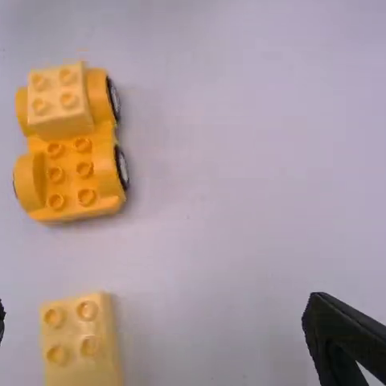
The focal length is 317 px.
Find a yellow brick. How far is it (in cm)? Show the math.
Position in the image: (80, 348)
Edge pixels: (42, 344), (117, 338)
Size in pixels = sqrt((117 - 42)^2 + (344 - 338)^2) = 75 px
True size ≈ 3.7 cm
Distance = focal length * true size / size in pixels = 317 * 3.7 / 75 = 15.6 cm
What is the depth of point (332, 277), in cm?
16.4
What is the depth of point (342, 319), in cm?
7.6
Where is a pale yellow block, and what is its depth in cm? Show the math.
Position in the image: (58, 108)
Edge pixels: (52, 68), (62, 136)
Size in pixels = sqrt((62 - 52)^2 + (136 - 68)^2) = 69 px
True size ≈ 4.1 cm
Distance = focal length * true size / size in pixels = 317 * 4.1 / 69 = 18.8 cm
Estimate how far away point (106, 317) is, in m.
0.16
